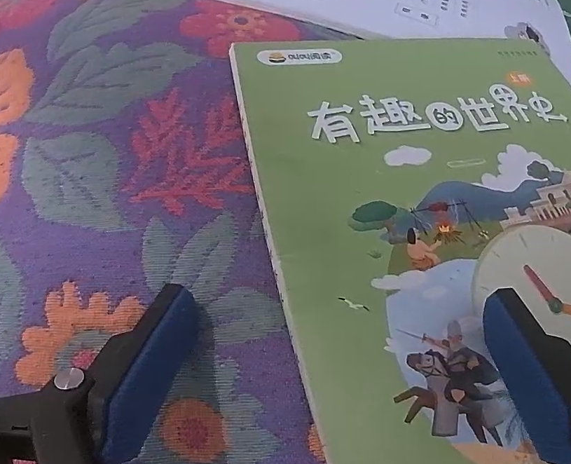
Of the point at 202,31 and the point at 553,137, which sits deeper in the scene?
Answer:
the point at 202,31
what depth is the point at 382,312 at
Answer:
roughly 118 mm
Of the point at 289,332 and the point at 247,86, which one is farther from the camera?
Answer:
the point at 247,86
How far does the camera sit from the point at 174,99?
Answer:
roughly 164 mm
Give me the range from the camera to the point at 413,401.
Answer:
roughly 105 mm
